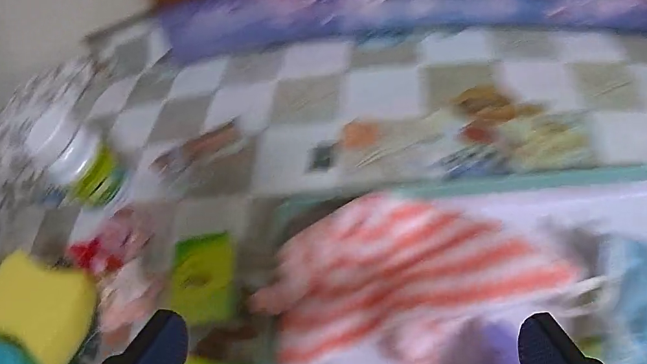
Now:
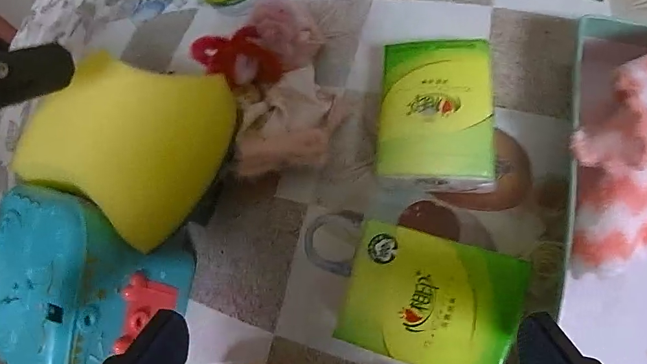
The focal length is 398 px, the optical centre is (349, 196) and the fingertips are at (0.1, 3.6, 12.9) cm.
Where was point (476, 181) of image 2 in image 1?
[227, 322]
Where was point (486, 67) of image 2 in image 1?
[226, 251]
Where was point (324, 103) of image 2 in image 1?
[146, 282]
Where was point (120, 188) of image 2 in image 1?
[33, 336]
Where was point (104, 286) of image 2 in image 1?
out of view
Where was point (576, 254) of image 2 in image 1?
[274, 363]
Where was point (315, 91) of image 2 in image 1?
[140, 276]
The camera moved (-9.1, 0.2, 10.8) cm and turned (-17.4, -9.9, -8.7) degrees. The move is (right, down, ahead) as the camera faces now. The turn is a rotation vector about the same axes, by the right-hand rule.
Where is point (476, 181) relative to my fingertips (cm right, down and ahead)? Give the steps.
In image 1: (227, 322)
Lens distortion: too large to triangulate
Depth ≈ 14.2 cm
Right of the camera ≈ 4.7 cm
Down from the camera ≈ -0.6 cm
From the fingertips = (right, down, depth) - fingertips = (4.7, -0.6, 14.2) - (0.1, 3.6, 12.9) = (4.6, -4.2, 1.3) cm
Would closing now pinch that exact spot? no
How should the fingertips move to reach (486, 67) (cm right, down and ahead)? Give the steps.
In image 1: (226, 251)
Lens distortion: too large to triangulate
Depth ≈ 15.1 cm
Right of the camera ≈ 5.6 cm
Down from the camera ≈ -5.3 cm
From the fingertips = (right, down, depth) - fingertips = (5.6, -5.3, 15.1) - (0.1, 3.6, 12.9) = (5.5, -8.9, 2.2) cm
Would closing now pinch that exact spot? no
